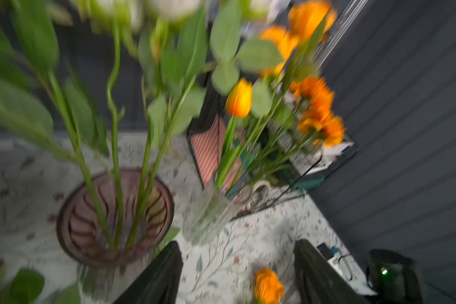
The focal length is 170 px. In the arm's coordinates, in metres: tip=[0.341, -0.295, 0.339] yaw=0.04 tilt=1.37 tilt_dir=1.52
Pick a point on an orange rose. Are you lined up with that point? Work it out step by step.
Orange rose: at (287, 46)
Spot straight below the gripper: below the picture
Offset right in the picture ≈ 0.044 m
Offset up in the picture ≈ 0.222 m
Picture right, in the arm's axes = (cos(yaw), sin(yaw)) = (cos(0.04), sin(0.04)) = (0.999, 0.040)
Picture up, in the arm's axes = (-sin(yaw), cos(yaw)) = (-0.040, 0.999)
Move = offset right · picture right + offset up · picture up = 0.044 · (0.999, 0.040) + 0.222 · (-0.040, 0.999) = (0.035, 0.224) m
New position = tip + move = (0.341, -0.295) + (0.035, 0.224) = (0.376, -0.071) m
Distance to move = √(0.035² + 0.224²) = 0.227 m
Lined up (within 0.02 m)? 0.227 ≥ 0.02, so no
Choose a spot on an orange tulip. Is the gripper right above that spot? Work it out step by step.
Orange tulip: at (239, 101)
Spot straight below the gripper: below the picture
Offset right in the picture ≈ 0.004 m
Offset up in the picture ≈ 0.179 m
Picture right, in the arm's axes = (cos(yaw), sin(yaw)) = (cos(0.04), sin(0.04)) = (0.999, 0.040)
Picture up, in the arm's axes = (-sin(yaw), cos(yaw)) = (-0.040, 0.999)
Move = offset right · picture right + offset up · picture up = 0.004 · (0.999, 0.040) + 0.179 · (-0.040, 0.999) = (-0.003, 0.179) m
New position = tip + move = (0.341, -0.295) + (-0.003, 0.179) = (0.338, -0.116) m
Distance to move = √((-0.003)² + 0.179²) = 0.179 m
Lined up (within 0.02 m)? 0.179 ≥ 0.02, so no
